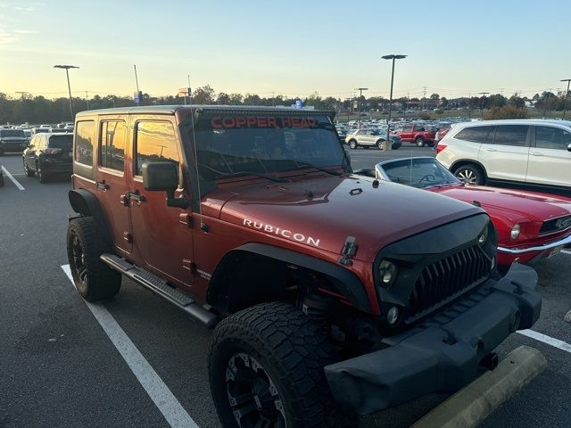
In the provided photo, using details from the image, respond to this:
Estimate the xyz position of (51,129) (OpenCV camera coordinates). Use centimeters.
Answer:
(-1434, -516, 2666)

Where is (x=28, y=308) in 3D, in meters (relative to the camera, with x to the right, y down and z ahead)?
(-2.69, 0.99, 4.54)

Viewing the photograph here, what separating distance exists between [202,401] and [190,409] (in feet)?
0.34

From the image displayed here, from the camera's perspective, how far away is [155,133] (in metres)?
3.45

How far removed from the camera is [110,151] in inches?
163

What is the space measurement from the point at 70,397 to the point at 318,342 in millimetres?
2019

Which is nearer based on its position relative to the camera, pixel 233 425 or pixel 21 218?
pixel 233 425

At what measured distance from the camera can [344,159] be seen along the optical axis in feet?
13.3

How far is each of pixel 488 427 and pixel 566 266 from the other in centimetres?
380

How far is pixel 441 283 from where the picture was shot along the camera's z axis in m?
2.47

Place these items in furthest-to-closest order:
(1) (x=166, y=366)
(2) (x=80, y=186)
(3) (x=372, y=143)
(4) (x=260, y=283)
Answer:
(3) (x=372, y=143) → (2) (x=80, y=186) → (1) (x=166, y=366) → (4) (x=260, y=283)

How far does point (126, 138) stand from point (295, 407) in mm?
2779

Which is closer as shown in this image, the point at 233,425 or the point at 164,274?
the point at 233,425

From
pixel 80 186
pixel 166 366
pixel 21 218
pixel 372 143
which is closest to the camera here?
pixel 166 366

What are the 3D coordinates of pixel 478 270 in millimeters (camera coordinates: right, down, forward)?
(1240, 364, 2795)

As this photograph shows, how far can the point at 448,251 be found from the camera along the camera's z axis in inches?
95.7

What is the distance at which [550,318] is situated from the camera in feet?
13.7

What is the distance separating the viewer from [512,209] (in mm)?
4816

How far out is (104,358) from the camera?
3594mm

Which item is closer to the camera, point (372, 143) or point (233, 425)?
point (233, 425)

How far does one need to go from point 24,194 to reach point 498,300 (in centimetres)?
1276

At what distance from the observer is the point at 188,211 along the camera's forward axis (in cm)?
307

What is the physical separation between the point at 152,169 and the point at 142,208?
92 centimetres
